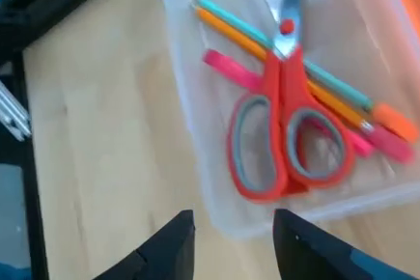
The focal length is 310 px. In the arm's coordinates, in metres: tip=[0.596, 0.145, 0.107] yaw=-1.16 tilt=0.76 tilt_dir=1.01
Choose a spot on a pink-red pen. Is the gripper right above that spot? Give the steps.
Pink-red pen: pixel (232, 71)
Where the gripper would land: (299, 233)
Gap right in the picture ≈ -0.036 m
Gap up in the picture ≈ 0.114 m
Picture right, in the arm's axes = (cos(yaw), sin(yaw)) = (cos(-1.16), sin(-1.16)) = (0.399, -0.917)
Picture up, in the arm's axes = (-sin(yaw), cos(yaw)) = (0.917, 0.399)
Move = gap right * picture right + gap up * picture up = -0.036 * (0.399, -0.917) + 0.114 * (0.917, 0.399) = (0.090, 0.078) m
Goal = tip + move = (0.596, 0.145) + (0.090, 0.078) = (0.686, 0.223) m
Length of the move = sqrt(0.090^2 + 0.078^2) = 0.119 m
Lined up (within 0.02 m)? 0.119 >= 0.02, so no
